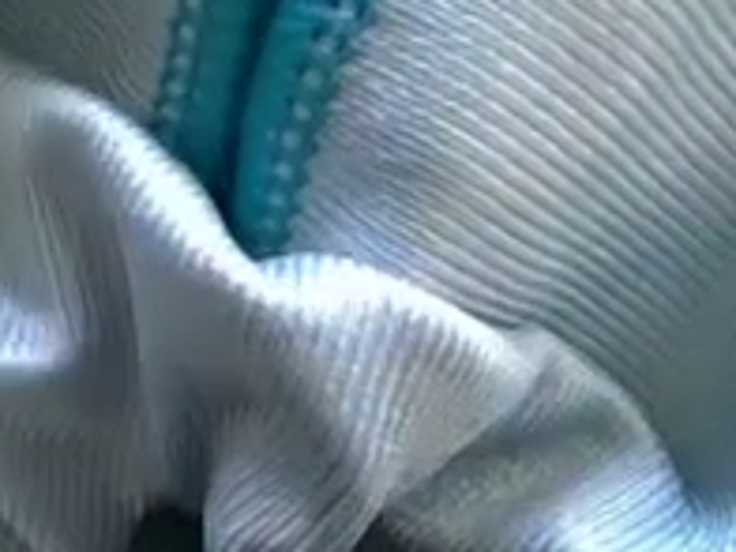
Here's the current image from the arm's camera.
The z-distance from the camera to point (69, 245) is 10cm.
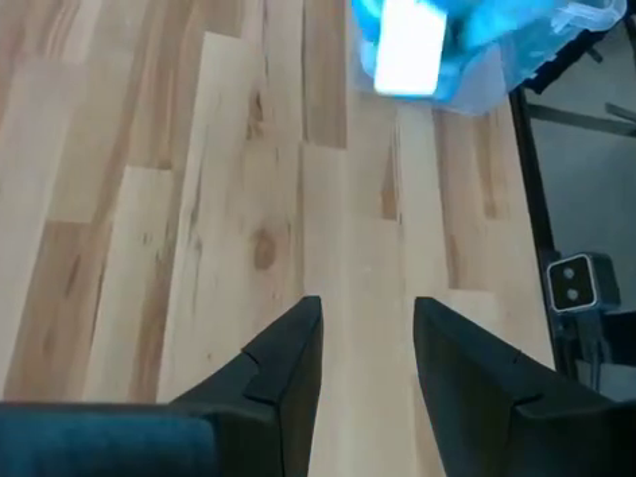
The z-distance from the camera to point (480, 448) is 7cm.
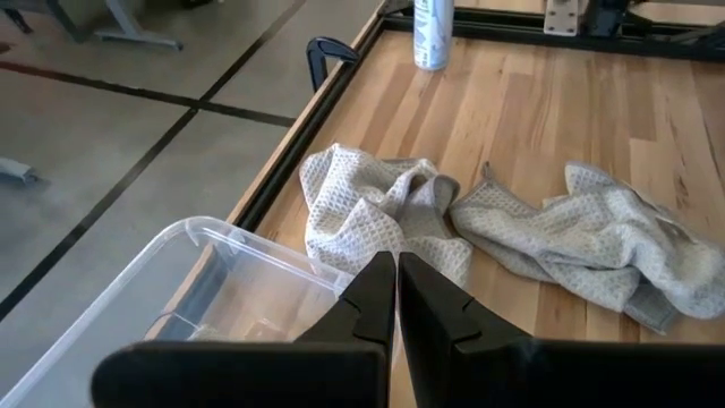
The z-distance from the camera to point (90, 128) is 208cm.
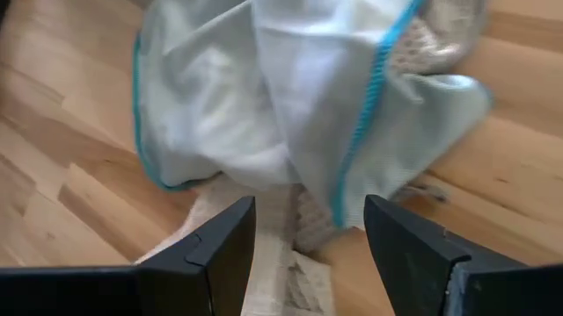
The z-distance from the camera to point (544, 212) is 15cm.
